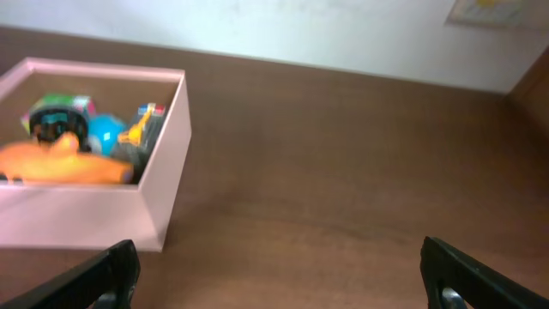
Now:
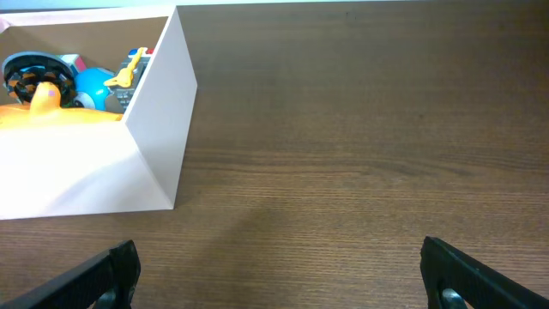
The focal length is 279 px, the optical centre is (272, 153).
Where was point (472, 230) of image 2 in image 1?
[400, 291]
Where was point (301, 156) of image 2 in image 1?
[274, 213]
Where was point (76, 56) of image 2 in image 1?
[88, 98]
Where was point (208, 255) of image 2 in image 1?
[187, 295]
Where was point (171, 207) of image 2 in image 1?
[160, 250]
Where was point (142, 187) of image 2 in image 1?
[140, 232]
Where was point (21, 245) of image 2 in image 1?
[20, 272]
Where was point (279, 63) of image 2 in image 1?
[264, 123]
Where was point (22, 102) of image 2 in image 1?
[39, 141]
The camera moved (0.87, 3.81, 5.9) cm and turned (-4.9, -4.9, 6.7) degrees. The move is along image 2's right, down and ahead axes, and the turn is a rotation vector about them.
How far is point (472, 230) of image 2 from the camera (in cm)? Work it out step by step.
In image 1: (400, 291)
Lens distortion: small
With the camera's turn undone = (400, 291) rotated by (4.9, 4.9, -6.7) degrees = (439, 251)
Disparity in x = 439 - 472 = -33 px
Pixels from centre = 439 - 272 = 167 px
Depth = (focal length * move right - pixels from centre * move ahead) / disparity = (279 * 0.87 - 167 * 5.9) / (-33) = (242.73 - 985.3) / (-33) = -742.57 / (-33) = 22.5 cm
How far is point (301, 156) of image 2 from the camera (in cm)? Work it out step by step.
In image 1: (274, 213)
Lens distortion: small
With the camera's turn undone = (274, 213) rotated by (4.9, 4.9, -6.7) degrees = (303, 187)
Disparity in y = 187 - 156 = 31 px
Pixels from centre = 187 - 153 = 34 px
Depth = (focal length * move down - pixels from centre * move ahead) / disparity = (279 * 3.81 - 34 * 5.9) / 31 = (1062.99 - 200.6) / 31 = 862.39 / 31 = 27.8 cm
